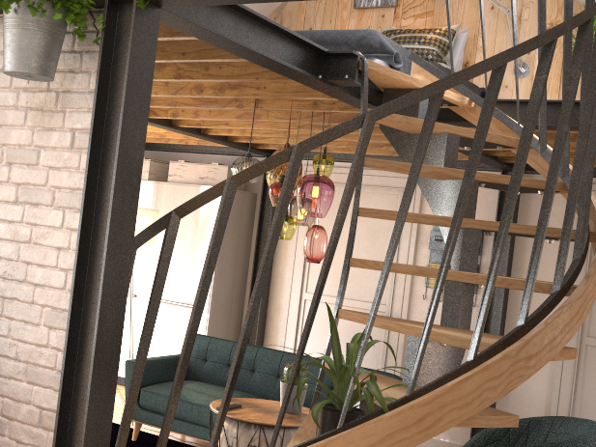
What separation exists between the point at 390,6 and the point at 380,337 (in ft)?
9.53

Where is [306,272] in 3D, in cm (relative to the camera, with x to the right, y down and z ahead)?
(8, 45, 787)

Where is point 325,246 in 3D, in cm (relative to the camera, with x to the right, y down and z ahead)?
(16, 14, 519)

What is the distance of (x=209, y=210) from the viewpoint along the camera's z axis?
7762 mm

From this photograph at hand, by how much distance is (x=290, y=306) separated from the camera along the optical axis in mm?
7912

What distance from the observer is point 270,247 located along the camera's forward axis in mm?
2829

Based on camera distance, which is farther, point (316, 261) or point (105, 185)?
point (316, 261)

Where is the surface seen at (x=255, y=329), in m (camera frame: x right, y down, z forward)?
(-0.40, 1.00, 8.01)

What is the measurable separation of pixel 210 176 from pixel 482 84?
254 cm

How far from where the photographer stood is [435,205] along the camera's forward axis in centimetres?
416

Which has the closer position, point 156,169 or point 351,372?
point 351,372

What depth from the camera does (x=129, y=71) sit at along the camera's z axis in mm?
2789

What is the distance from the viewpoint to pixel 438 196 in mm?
4147

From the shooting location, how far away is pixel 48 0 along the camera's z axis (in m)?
2.79

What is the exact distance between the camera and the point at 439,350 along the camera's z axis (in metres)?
3.40

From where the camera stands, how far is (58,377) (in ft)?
9.72

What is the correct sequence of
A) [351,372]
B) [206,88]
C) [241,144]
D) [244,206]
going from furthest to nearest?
[244,206]
[241,144]
[206,88]
[351,372]

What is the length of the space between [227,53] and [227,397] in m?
1.65

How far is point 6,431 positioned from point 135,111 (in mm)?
1273

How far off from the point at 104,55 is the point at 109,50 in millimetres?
31

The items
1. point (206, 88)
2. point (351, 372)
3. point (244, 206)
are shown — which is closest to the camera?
point (351, 372)

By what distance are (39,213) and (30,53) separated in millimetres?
592

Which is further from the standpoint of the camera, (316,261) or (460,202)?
(316,261)
